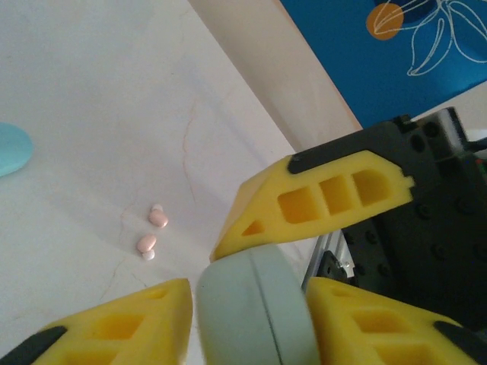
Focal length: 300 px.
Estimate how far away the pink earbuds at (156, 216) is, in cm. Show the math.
Real span ≈ 2.6 cm
Edges: (151, 207), (162, 227)
Apparent span = √((162 − 151)² + (227 − 207)²) = 23 px
Distance from the camera = focal length × real span ÷ apparent span = 300 × 2.6 ÷ 23 = 33.9 cm
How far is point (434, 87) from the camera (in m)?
0.561
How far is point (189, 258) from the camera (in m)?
0.352
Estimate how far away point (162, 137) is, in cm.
39.9
